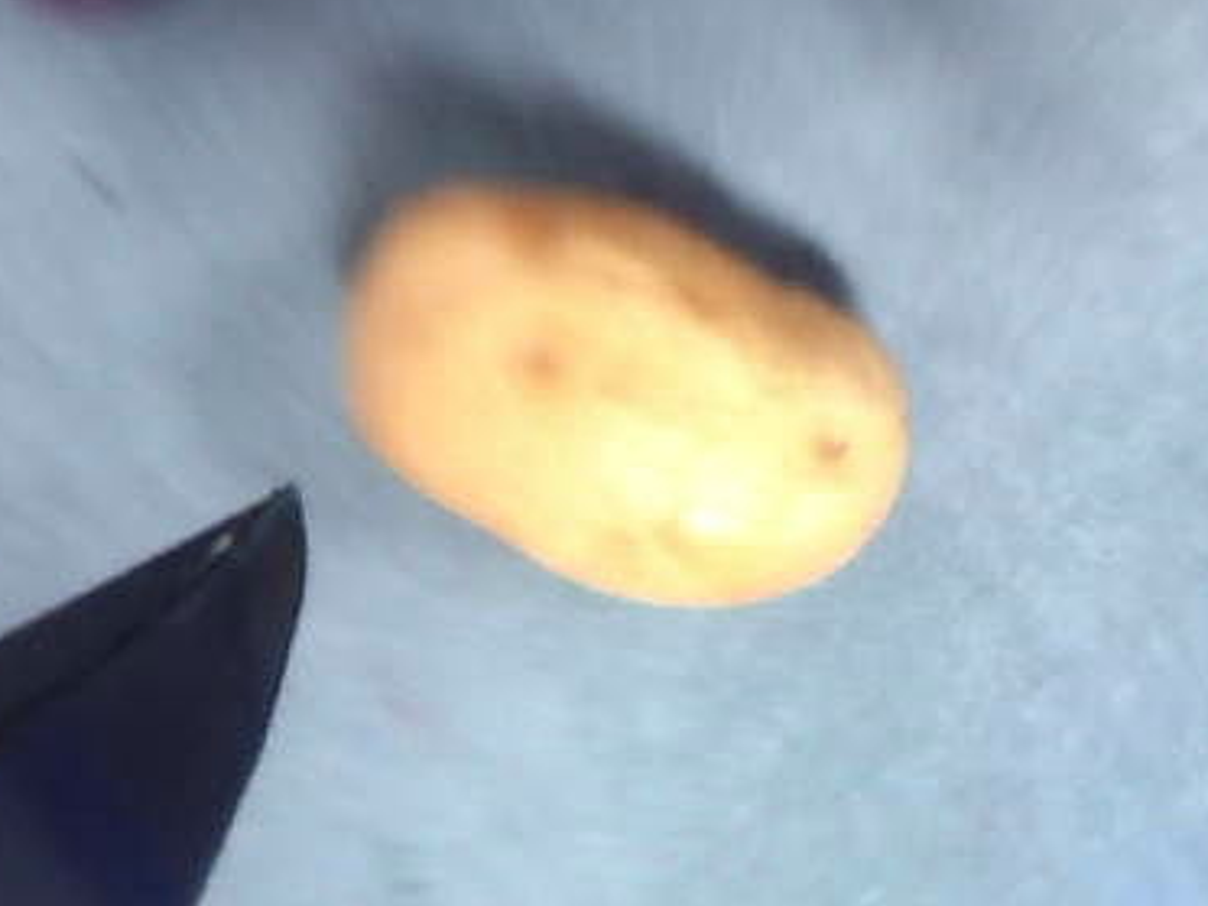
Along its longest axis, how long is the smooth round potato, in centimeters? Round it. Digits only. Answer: 9
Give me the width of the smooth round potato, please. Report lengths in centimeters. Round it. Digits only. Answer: 6
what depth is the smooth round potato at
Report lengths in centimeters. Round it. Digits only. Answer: 22
